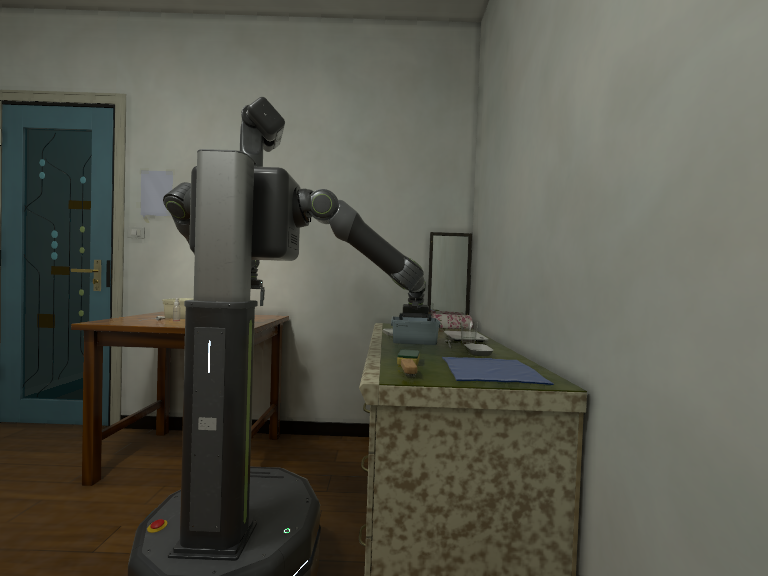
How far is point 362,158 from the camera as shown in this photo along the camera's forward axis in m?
2.031

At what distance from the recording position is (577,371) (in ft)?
2.937

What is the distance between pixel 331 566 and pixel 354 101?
2.299 meters

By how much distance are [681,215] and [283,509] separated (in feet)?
4.160

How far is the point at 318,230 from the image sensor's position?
2042mm

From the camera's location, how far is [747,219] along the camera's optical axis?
485 millimetres

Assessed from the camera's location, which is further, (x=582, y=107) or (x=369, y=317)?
(x=369, y=317)

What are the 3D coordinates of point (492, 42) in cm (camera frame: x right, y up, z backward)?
(58.7, 132.7, -176.4)

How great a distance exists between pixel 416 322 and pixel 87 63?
2.589 m

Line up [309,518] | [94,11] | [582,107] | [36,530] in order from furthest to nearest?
[94,11]
[36,530]
[309,518]
[582,107]

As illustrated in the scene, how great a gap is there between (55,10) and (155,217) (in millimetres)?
1410

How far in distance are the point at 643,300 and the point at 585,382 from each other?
288 millimetres

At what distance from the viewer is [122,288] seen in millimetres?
2048

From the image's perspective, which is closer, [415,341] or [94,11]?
[415,341]

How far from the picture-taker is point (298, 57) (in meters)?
2.019

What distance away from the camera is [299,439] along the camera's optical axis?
200.0cm

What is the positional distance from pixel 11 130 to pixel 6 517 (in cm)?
219.7

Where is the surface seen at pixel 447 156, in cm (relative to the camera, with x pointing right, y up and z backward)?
(39.5, 81.8, -202.9)

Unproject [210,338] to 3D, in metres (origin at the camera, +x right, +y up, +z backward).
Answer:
(-0.443, -0.129, -0.833)

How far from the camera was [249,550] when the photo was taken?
34.13 inches

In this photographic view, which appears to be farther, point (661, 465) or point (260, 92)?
point (260, 92)

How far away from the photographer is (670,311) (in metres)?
0.611

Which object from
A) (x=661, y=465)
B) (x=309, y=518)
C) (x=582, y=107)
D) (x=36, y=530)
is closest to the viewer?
(x=661, y=465)
